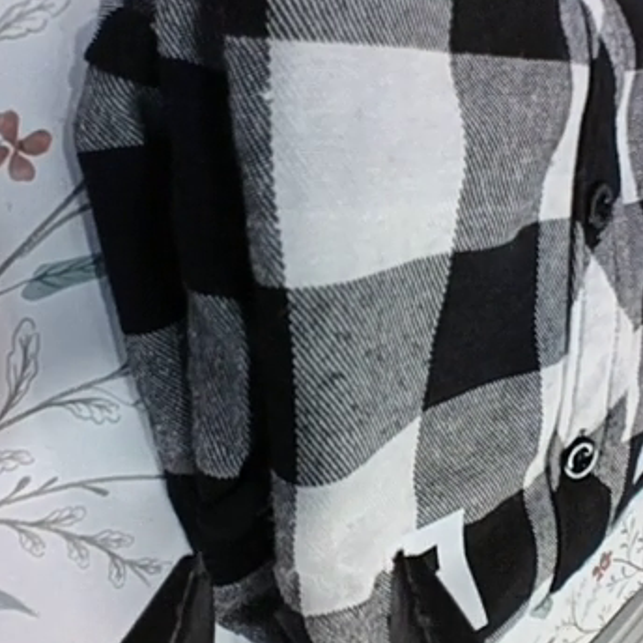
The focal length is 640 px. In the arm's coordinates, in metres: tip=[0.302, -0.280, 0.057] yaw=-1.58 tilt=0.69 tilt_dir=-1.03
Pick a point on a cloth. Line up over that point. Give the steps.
Cloth: at (400, 150)
Where the gripper would land: (188, 485)
Offset right in the image ≈ 0.024 m
Offset up in the image ≈ 0.068 m
Image right, in the arm's axes = (cos(yaw), sin(yaw)) = (cos(-1.58), sin(-1.58)) = (-0.009, -1.000)
Image up, in the arm's axes = (-sin(yaw), cos(yaw)) = (1.000, -0.009)
Move = offset right × image right + offset up × image up = 0.024 × (-0.009, -1.000) + 0.068 × (1.000, -0.009) = (0.068, -0.025) m
New position = tip + move = (0.302, -0.280) + (0.068, -0.025) = (0.370, -0.305) m
Length of the move = √(0.068² + (-0.025)²) = 0.072 m
Lined up before moving (within 0.02 m)? 0.072 ≥ 0.02, so no
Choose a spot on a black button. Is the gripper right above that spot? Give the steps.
Black button: at (602, 197)
Where the gripper would land: (188, 485)
Offset right in the image ≈ 0.103 m
Offset up in the image ≈ 0.061 m
Image right, in the arm's axes = (cos(yaw), sin(yaw)) = (cos(-1.58), sin(-1.58)) = (-0.009, -1.000)
Image up, in the arm's axes = (-sin(yaw), cos(yaw)) = (1.000, -0.009)
Move = offset right × image right + offset up × image up = 0.103 × (-0.009, -1.000) + 0.061 × (1.000, -0.009) = (0.060, -0.104) m
New position = tip + move = (0.302, -0.280) + (0.060, -0.104) = (0.362, -0.384) m
Length of the move = √(0.060² + (-0.104)²) = 0.120 m
Lined up (within 0.02 m)? 0.120 ≥ 0.02, so no
